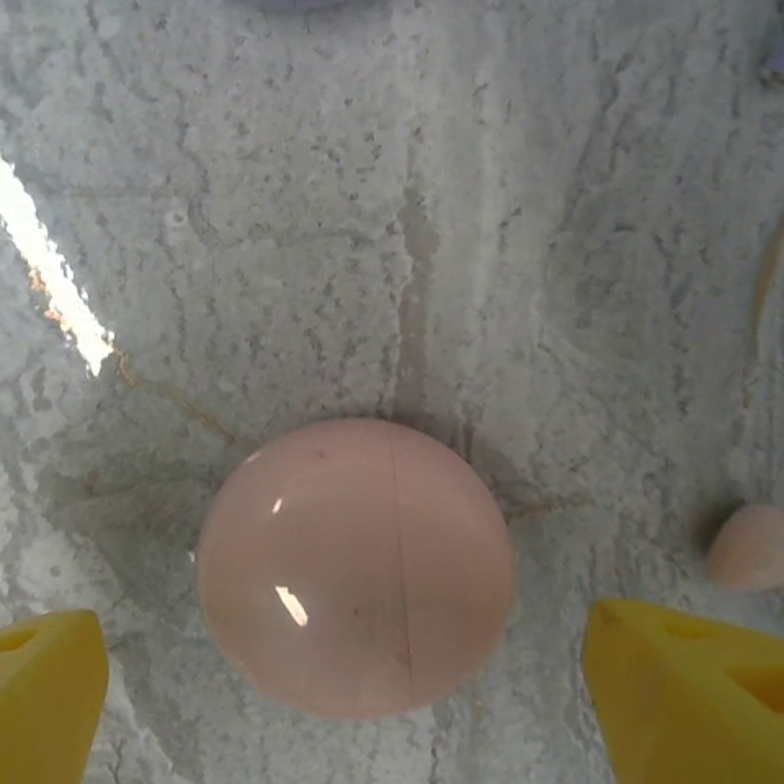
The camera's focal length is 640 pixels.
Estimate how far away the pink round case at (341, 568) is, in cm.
10.1
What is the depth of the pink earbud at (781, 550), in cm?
10.2
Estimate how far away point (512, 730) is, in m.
0.124
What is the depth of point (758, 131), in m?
0.095
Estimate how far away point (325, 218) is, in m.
0.097
